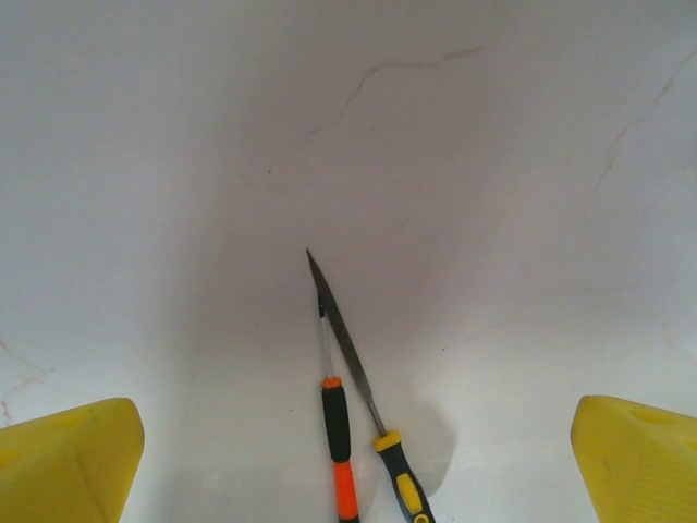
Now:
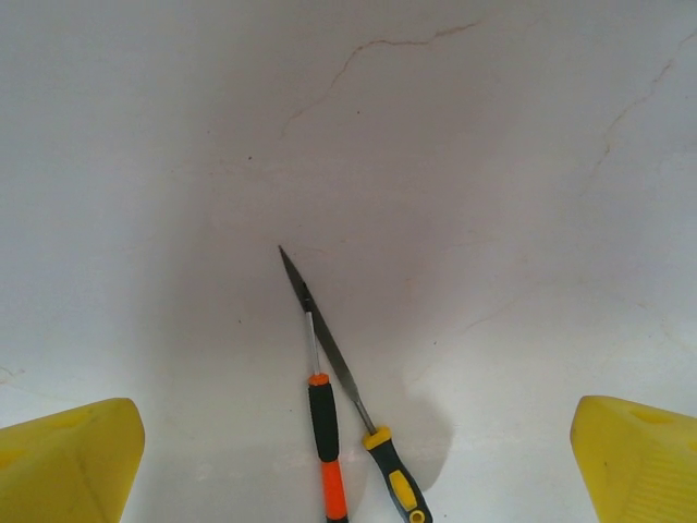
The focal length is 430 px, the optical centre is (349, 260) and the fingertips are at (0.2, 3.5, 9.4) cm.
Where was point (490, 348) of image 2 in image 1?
[496, 355]
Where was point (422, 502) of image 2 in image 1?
[426, 507]
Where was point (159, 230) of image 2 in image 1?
[185, 238]
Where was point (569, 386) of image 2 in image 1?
[572, 394]
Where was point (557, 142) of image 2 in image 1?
[559, 157]
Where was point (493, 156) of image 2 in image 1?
[498, 170]
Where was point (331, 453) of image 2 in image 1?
[343, 454]
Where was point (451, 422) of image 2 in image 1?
[457, 427]
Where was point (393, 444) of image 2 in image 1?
[402, 448]
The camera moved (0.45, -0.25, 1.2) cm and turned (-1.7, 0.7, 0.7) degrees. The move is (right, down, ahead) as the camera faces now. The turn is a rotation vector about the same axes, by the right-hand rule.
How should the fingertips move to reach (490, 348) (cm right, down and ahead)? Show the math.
Same point in image 1: (496, 355)
Lens distortion: small
Without the rotation = (496, 355) rotated by (1.7, -0.7, -0.7) degrees = (490, 340)
Disparity in y = 340 - 348 = -8 px, too small to triangulate
Depth by eye: about 24.8 cm
Right of the camera = (x - centre x) * depth / focal length = (490 - 349) * 24.8 / 430 = 8.1 cm
Down from the camera = (y - centre y) * depth / focal length = (348 - 260) * 24.8 / 430 = 5.1 cm
Offset = (right, down, depth) - fingertips = (8.1, 5.1, 24.8) - (0.2, 3.5, 9.4) = (7.9, 1.6, 15.4) cm
Between the fingers? no
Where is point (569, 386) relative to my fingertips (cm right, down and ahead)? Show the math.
Same point in image 1: (572, 394)
Lens distortion: small
Without the rotation = (572, 394) rotated by (1.7, -0.7, -0.7) degrees = (565, 377)
Disparity in y = 377 - 386 = -9 px, too small to triangulate
Depth by eye: about 25.6 cm
Right of the camera = (x - centre x) * depth / focal length = (569 - 349) * 25.6 / 430 = 13.1 cm
Down from the camera = (y - centre y) * depth / focal length = (386 - 260) * 25.6 / 430 = 7.5 cm
Offset = (right, down, depth) - fingertips = (13.1, 7.5, 25.6) - (0.2, 3.5, 9.4) = (12.9, 4.0, 16.2) cm
Between the fingers? no
